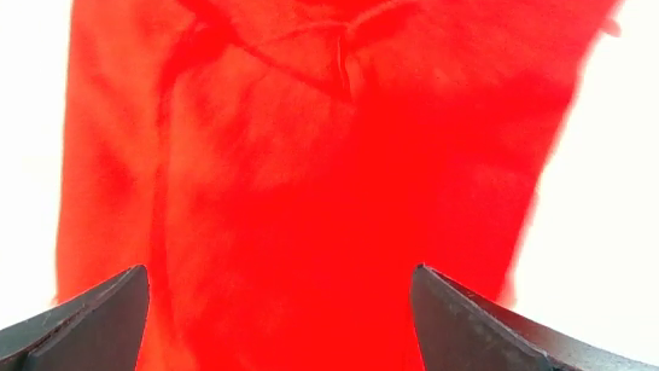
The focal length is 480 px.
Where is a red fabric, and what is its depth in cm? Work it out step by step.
Pixel: (316, 108)
Endpoints: (62, 211), (526, 211)
Size in pixels = 526 - 62 = 464 px
Real size ~ 23.5 cm
Distance = focal length * real size / size in pixels = 480 * 23.5 / 464 = 24.3 cm
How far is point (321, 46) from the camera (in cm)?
22.4
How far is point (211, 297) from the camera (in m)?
0.244
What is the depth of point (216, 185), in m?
0.239
